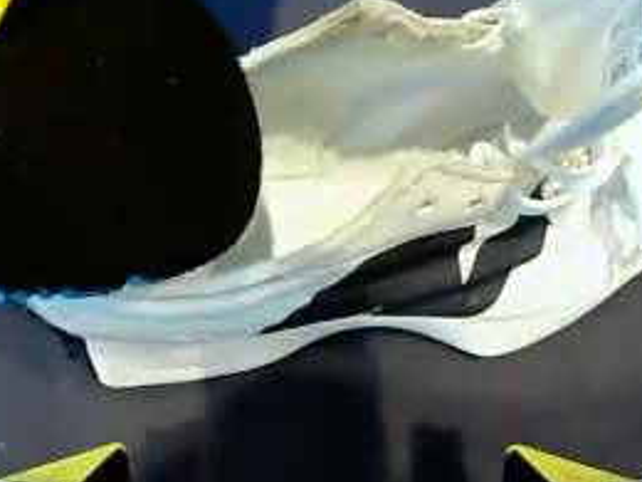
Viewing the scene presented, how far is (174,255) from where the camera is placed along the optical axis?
8.9cm

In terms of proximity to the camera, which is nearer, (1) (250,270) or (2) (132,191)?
(2) (132,191)

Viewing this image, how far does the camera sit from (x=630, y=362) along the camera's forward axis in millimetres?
211

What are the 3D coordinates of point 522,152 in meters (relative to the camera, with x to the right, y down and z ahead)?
(0.048, -0.021, 0.117)

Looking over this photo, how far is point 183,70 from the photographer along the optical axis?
0.303ft

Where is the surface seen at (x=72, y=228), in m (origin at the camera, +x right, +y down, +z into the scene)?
(-0.039, -0.002, 0.076)

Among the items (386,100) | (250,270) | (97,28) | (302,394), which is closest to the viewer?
(97,28)

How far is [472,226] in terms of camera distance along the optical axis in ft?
0.47

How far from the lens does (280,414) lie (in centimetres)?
19.6

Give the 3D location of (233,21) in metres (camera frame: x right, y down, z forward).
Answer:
(-0.048, -0.122, 0.269)

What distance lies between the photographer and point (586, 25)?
0.401 feet

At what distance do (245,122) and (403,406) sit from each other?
14.2cm

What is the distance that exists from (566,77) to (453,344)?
11.3cm

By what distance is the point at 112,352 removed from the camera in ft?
0.58

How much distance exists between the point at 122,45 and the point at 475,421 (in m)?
0.19

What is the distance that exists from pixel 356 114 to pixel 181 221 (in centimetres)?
10.6

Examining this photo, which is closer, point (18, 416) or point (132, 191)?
point (132, 191)

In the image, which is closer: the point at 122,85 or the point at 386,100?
the point at 122,85

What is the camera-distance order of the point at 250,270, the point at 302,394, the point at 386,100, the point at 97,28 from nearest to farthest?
the point at 97,28 < the point at 250,270 < the point at 386,100 < the point at 302,394

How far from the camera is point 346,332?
0.21m

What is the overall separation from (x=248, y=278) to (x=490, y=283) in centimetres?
8.4

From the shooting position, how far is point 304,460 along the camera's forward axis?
190mm

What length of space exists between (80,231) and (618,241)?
0.18 metres
